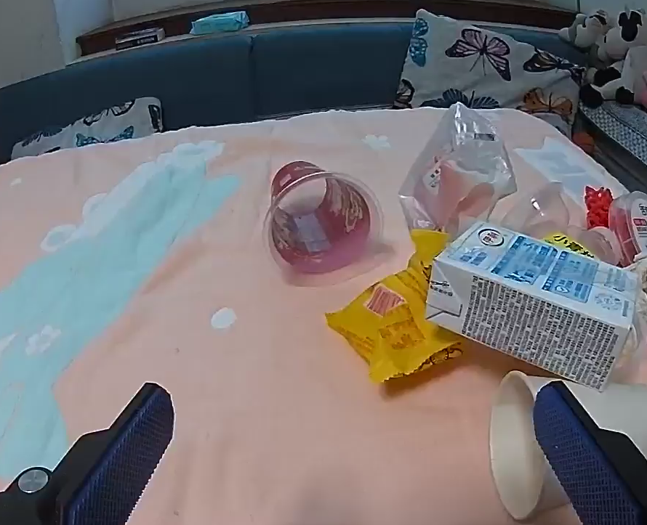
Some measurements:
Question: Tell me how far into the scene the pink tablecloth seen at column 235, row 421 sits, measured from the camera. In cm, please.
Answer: 25.8 centimeters.

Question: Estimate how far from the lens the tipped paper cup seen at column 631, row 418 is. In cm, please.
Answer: 17.6 centimeters.

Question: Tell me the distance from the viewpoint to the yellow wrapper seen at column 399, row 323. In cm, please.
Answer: 27.2 centimeters.

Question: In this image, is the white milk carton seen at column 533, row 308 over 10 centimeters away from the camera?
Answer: Yes.

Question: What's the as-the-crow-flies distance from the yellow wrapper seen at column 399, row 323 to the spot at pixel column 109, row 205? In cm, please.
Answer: 39.5 centimeters.

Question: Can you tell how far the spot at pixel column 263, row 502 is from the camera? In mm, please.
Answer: 214 millimeters.

